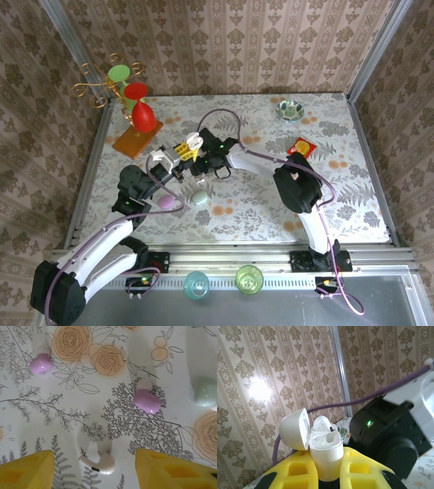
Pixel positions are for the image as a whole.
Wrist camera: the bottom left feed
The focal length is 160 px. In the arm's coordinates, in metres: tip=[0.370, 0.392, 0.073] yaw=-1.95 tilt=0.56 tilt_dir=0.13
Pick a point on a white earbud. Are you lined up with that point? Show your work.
White earbud: pixel (106, 464)
Going straight down, the gripper lands at: (112, 437)
Error right in the picture ≈ -0.004 m
Error up in the picture ≈ -0.021 m
Picture right, in the arm's axes = (cos(yaw), sin(yaw)) = (cos(-1.95), sin(-1.95)) = (-0.370, -0.929)
Picture up, in the arm's axes = (-sin(yaw), cos(yaw)) = (0.929, -0.370)
Move = error right * picture right + error up * picture up = -0.004 * (-0.370, -0.929) + (-0.021) * (0.929, -0.370) = (-0.018, 0.011) m
Target = tip + move = (0.370, 0.392) + (-0.018, 0.011) = (0.352, 0.403) m
Distance to move = sqrt((-0.018)^2 + 0.011^2) = 0.021 m
Lined up (within 0.02 m)? 0.021 >= 0.02, so no
